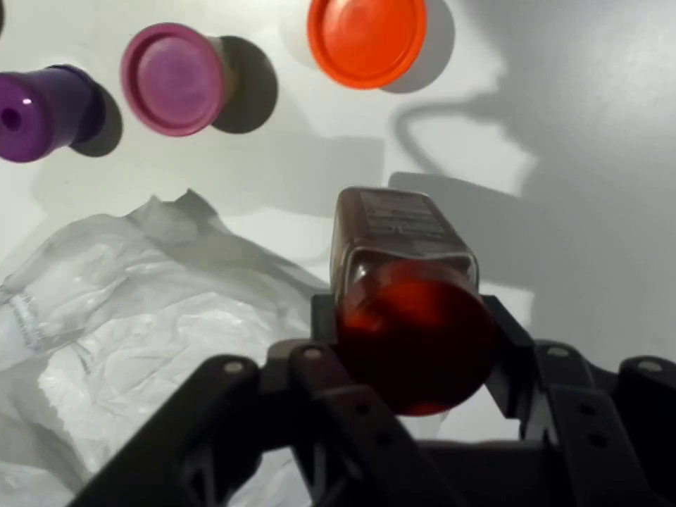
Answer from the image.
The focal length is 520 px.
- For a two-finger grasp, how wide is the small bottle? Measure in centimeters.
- Around 3.8 centimeters.
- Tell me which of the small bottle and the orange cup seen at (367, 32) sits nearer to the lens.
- The small bottle.
